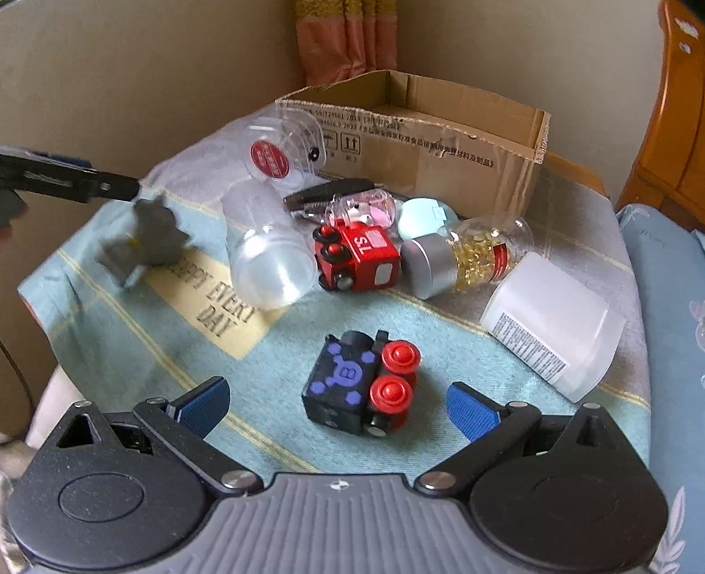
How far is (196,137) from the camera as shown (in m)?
0.62

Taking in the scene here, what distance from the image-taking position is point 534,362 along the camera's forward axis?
0.585 feet

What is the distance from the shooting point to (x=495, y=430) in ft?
0.24

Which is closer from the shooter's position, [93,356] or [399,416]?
[399,416]

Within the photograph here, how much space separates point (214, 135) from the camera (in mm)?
417

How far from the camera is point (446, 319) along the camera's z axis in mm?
215

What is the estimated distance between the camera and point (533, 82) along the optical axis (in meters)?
0.72

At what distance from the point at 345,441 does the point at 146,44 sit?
0.69 m

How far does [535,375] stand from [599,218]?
26.1 cm

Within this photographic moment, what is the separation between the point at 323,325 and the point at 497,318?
0.351ft

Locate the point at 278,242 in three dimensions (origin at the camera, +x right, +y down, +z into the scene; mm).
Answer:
(-42, -25, 186)

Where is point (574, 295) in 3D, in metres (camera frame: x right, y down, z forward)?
(0.138, 0.004, 0.177)

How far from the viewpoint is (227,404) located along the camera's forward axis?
119mm

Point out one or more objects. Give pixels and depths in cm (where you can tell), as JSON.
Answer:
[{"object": "clear cup", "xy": [269, 260]}, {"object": "white jar", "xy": [550, 322], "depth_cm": 16.9}, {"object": "teal towel", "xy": [259, 364], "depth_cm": 19.0}, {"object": "capsule bottle", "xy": [469, 256], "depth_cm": 20.6}, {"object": "red toy train", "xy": [356, 258], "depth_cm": 21.1}]

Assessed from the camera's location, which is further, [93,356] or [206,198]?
[206,198]

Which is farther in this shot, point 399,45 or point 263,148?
point 399,45

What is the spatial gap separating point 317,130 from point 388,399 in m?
0.26

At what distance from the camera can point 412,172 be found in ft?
0.92
